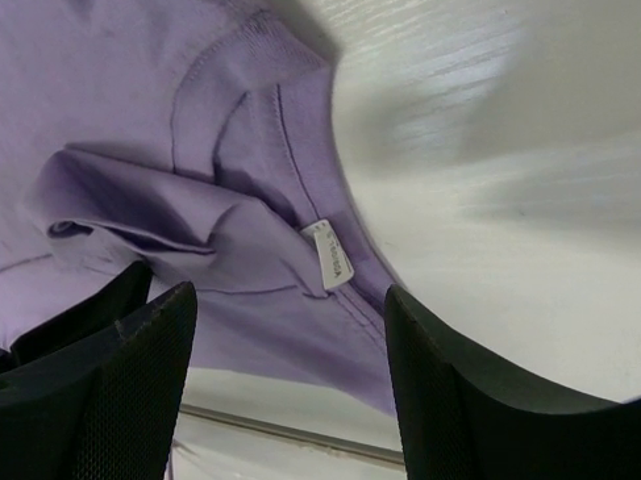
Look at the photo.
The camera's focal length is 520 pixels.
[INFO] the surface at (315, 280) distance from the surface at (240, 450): 369 millimeters
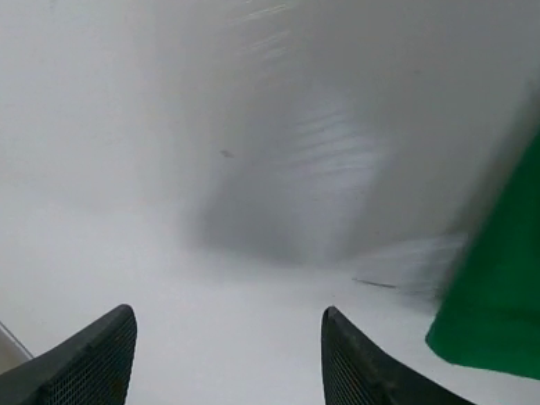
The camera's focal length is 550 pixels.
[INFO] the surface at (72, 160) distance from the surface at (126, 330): 59 millimeters
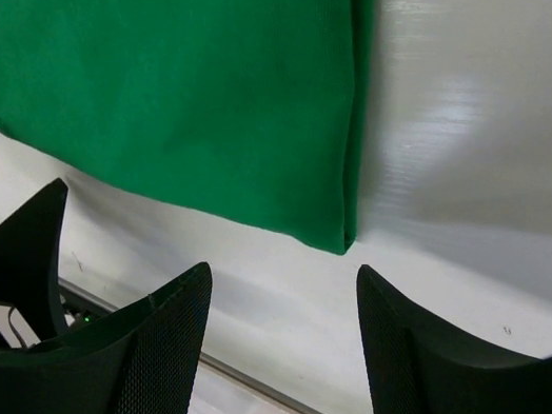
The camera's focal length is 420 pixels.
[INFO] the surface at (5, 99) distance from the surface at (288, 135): 186 millimeters
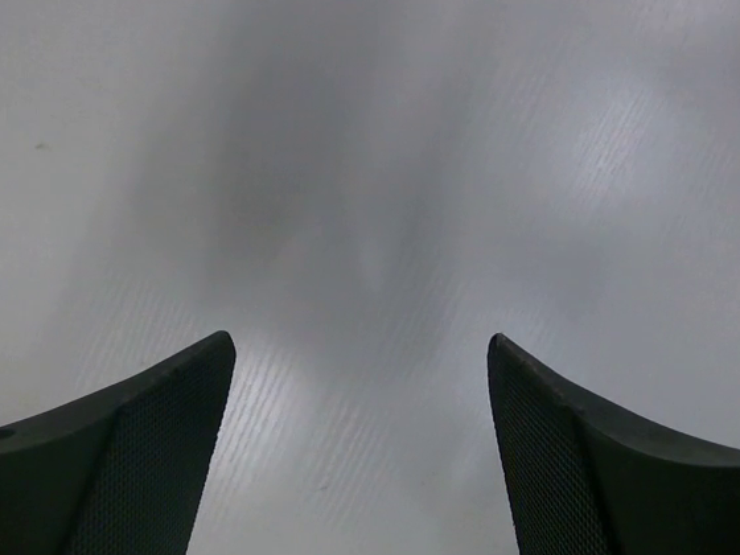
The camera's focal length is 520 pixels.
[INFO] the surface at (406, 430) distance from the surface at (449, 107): 161 millimeters
